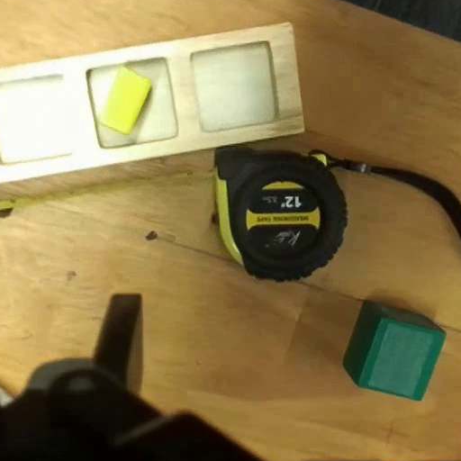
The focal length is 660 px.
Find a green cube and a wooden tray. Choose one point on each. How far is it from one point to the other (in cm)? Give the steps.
Green cube: at (395, 352), depth ≈ 33.0 cm
Wooden tray: at (68, 161), depth ≈ 31.8 cm
Gap in the image plane ≈ 18.6 cm
Depth gap = 33.0 − 31.8 = 1.2 cm
Total distance = √(gap in the image plane² + depth gap²) = √(18.6² + 1.2²) = 18.6 cm
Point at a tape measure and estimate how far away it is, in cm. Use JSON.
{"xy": [282, 213], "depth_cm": 30.4}
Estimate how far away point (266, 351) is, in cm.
35.6
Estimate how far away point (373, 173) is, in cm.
32.9
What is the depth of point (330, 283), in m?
0.349
